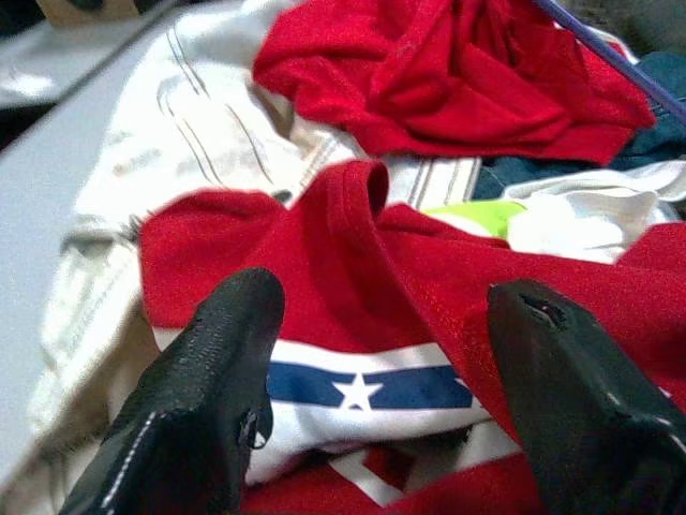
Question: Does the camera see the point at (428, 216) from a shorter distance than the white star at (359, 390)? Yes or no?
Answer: no

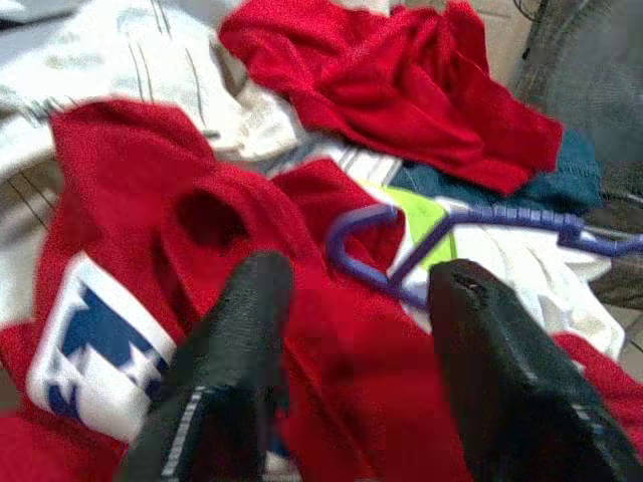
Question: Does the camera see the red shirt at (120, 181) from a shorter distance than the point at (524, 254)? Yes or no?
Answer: yes

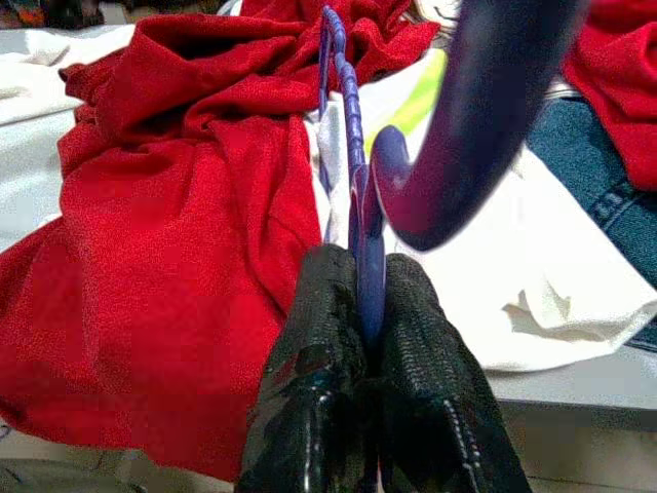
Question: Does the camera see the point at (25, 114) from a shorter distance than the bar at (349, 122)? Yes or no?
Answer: no

